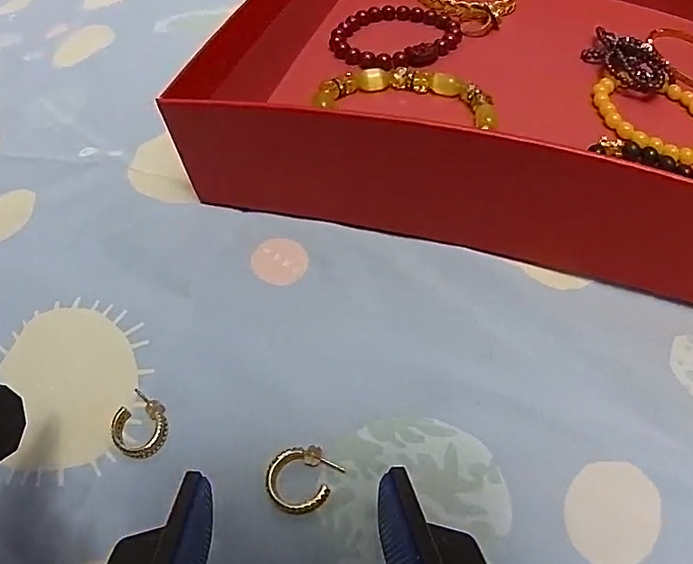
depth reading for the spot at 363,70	0.250 m
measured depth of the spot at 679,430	0.140 m
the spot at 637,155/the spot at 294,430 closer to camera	the spot at 294,430
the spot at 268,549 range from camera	0.131 m
